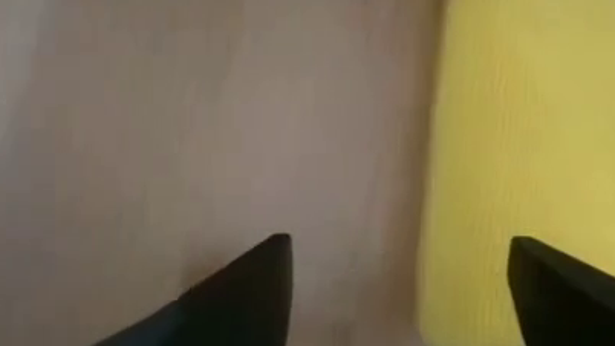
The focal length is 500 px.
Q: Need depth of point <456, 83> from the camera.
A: 14.3 cm.
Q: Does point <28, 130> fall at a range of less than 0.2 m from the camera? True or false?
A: True.
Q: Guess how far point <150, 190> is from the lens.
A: 13.1 cm.
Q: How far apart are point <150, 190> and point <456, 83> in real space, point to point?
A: 9.0 cm.
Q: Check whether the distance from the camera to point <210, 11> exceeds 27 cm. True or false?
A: False.
